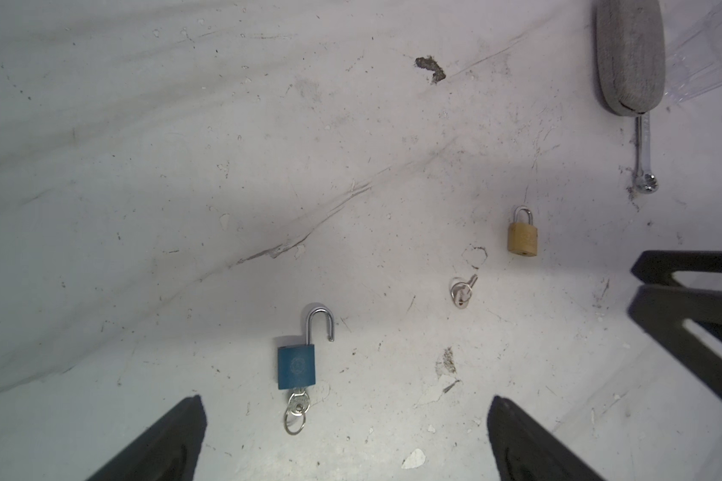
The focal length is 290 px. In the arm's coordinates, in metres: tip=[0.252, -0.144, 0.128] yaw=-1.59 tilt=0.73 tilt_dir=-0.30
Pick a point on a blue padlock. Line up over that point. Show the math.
Blue padlock: at (295, 358)
Where the gripper would land: (308, 371)
Error right in the picture ≈ -0.009 m
Error up in the picture ≈ 0.008 m
Picture right, in the arm's axes = (cos(yaw), sin(yaw)) = (cos(-1.59), sin(-1.59)) = (-0.019, -1.000)
Picture up, in the arm's axes = (-sin(yaw), cos(yaw)) = (1.000, -0.019)
Move = error right · picture right + error up · picture up = -0.009 · (-0.019, -1.000) + 0.008 · (1.000, -0.019) = (0.008, 0.009) m
New position = tip + move = (0.252, -0.144) + (0.008, 0.009) = (0.260, -0.135) m
Length of the move = √(0.008² + 0.009²) = 0.012 m
Lined up before the move (within 0.02 m)? 0.012 < 0.02, so yes
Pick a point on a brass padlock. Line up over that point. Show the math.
Brass padlock: at (523, 235)
Where the gripper would land: (308, 371)
Error right in the picture ≈ 0.184 m
Error up in the picture ≈ 0.099 m
Picture right, in the arm's axes = (cos(yaw), sin(yaw)) = (cos(-1.59), sin(-1.59)) = (-0.019, -1.000)
Picture up, in the arm's axes = (-sin(yaw), cos(yaw)) = (1.000, -0.019)
Move = error right · picture right + error up · picture up = 0.184 · (-0.019, -1.000) + 0.099 · (1.000, -0.019) = (0.096, -0.186) m
New position = tip + move = (0.252, -0.144) + (0.096, -0.186) = (0.348, -0.330) m
Length of the move = √(0.096² + (-0.186)²) = 0.209 m
Lined up before the move (within 0.02 m)? 0.209 ≥ 0.02, so no
